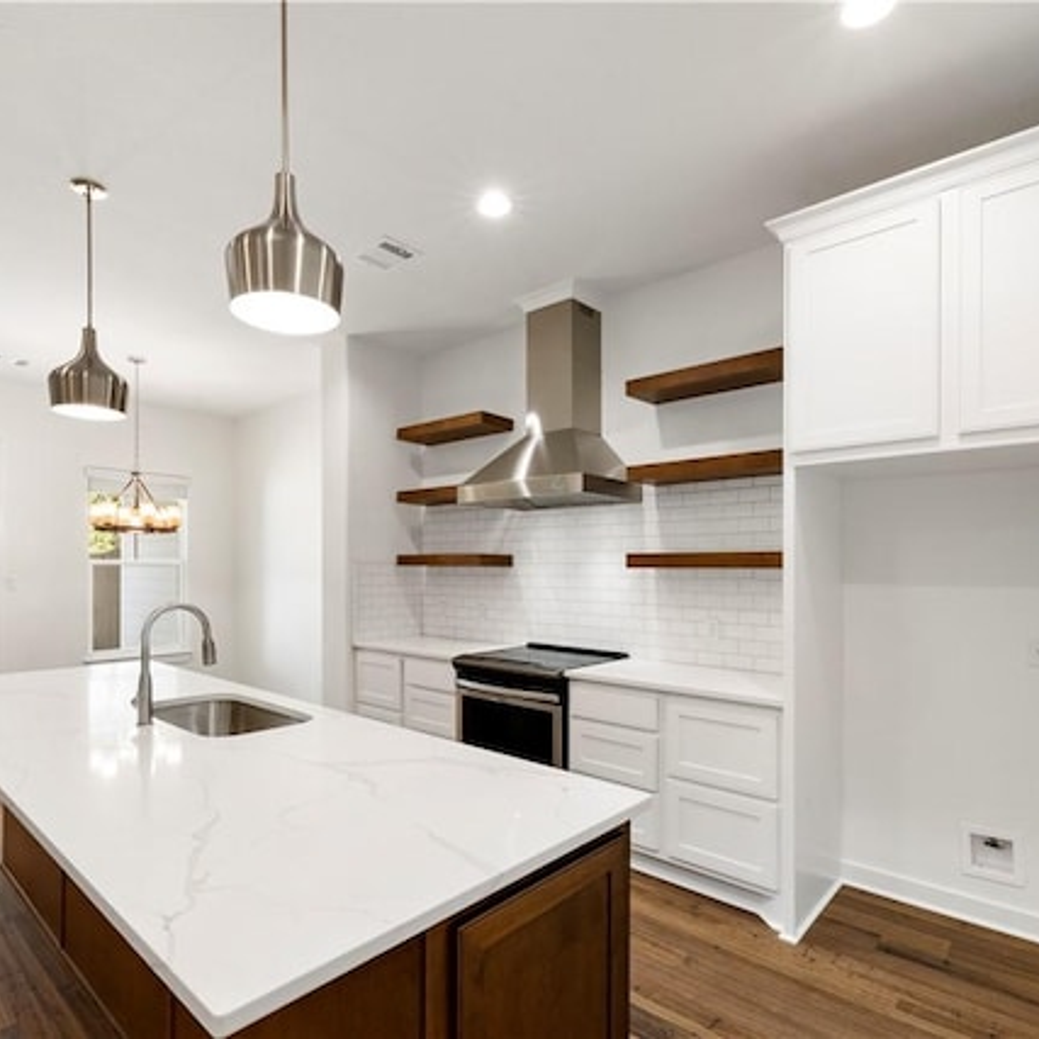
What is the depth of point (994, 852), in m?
2.49
